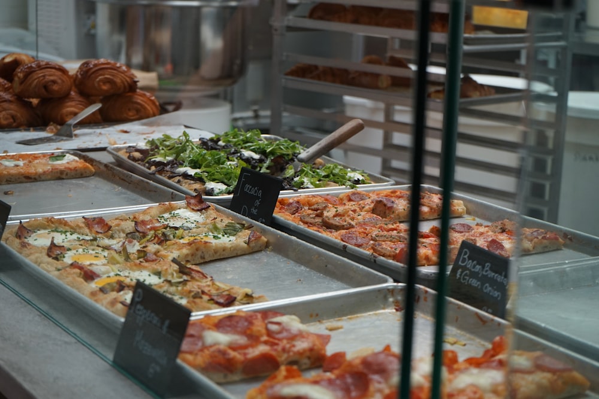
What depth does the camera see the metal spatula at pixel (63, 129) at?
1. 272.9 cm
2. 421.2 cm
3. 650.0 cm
1
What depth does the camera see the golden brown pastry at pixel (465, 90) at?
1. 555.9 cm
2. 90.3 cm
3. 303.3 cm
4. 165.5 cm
3
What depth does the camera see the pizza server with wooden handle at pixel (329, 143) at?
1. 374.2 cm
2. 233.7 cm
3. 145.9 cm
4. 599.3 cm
2
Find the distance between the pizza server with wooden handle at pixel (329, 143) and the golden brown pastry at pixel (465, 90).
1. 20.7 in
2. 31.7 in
2
